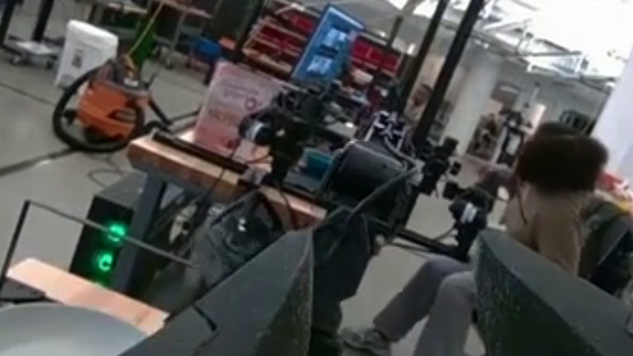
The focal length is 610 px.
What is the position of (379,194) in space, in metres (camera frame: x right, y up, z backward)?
(0.059, -0.015, -0.566)

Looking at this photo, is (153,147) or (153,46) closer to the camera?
(153,147)

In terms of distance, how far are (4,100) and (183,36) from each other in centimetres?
160.6

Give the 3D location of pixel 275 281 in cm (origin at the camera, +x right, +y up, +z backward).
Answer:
(-0.5, -1.4, -8.3)

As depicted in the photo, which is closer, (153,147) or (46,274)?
(46,274)

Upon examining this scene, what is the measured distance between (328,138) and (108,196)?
934 millimetres

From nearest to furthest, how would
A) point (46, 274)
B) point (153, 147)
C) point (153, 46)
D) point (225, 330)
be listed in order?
point (225, 330)
point (46, 274)
point (153, 147)
point (153, 46)

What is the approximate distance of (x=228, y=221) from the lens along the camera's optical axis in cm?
62.1

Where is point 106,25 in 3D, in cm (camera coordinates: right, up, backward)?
(-193.6, 141.4, -567.0)

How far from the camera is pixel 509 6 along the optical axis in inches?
202.28

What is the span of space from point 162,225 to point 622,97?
405.3 cm

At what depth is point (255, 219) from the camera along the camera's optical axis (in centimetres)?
62.2

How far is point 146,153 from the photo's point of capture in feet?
5.850

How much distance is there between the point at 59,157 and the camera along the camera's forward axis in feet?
13.521

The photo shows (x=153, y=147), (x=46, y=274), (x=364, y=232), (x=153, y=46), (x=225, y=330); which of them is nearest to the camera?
(x=225, y=330)

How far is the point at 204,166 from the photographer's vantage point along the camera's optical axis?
1.847 m

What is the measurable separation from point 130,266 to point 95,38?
378.8 centimetres

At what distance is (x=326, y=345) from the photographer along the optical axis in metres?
0.695

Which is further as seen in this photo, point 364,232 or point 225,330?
point 364,232

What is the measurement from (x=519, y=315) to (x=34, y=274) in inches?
34.84

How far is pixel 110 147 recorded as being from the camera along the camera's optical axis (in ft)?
15.248

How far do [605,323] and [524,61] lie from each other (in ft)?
18.127

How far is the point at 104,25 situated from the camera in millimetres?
5669
